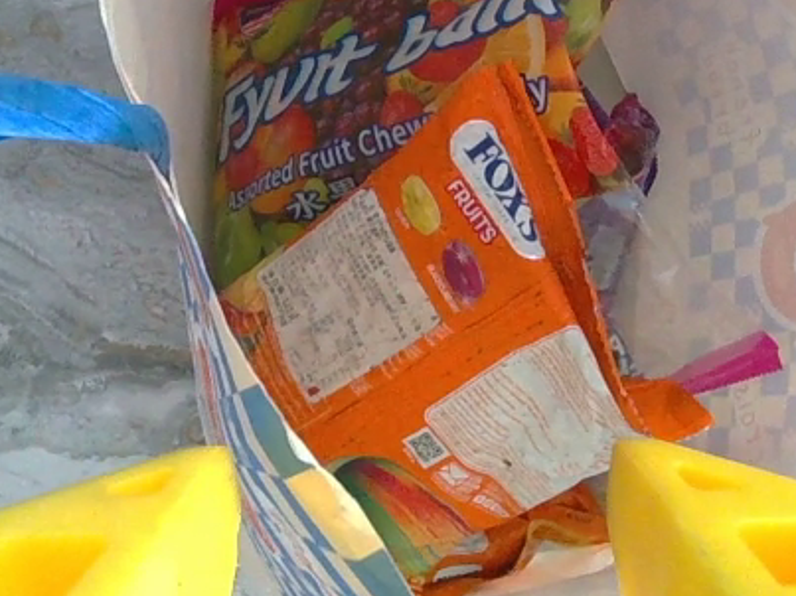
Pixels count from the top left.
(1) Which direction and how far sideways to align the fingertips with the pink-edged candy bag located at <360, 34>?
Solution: left by 2.2 cm
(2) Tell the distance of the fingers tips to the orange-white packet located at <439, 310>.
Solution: 13.7 cm
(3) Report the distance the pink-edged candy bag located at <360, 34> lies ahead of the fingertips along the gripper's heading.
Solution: 21.6 cm
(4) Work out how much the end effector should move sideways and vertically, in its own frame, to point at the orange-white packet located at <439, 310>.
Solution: right by 0.6 cm, then down by 5.9 cm
